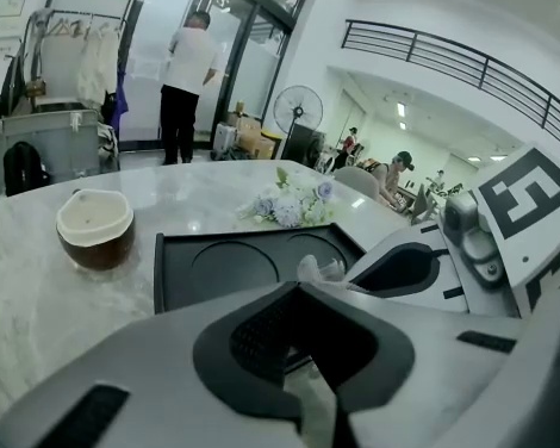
| the box at (x=237, y=265) distance from viewpoint | 18.1 cm |
| 3D dist the point at (x=198, y=136) to the box at (x=237, y=265) | 297.6 cm |
| the point at (x=153, y=207) depth value | 29.8 cm |
| the point at (x=305, y=193) camera distance | 36.5 cm |
